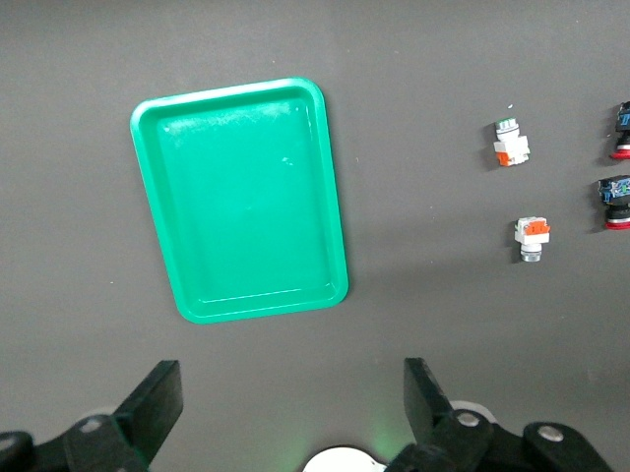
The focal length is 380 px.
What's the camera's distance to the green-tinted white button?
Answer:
20.4 inches
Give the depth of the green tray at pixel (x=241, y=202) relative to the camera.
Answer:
22.3 inches
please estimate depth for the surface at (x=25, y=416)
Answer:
26.2 inches
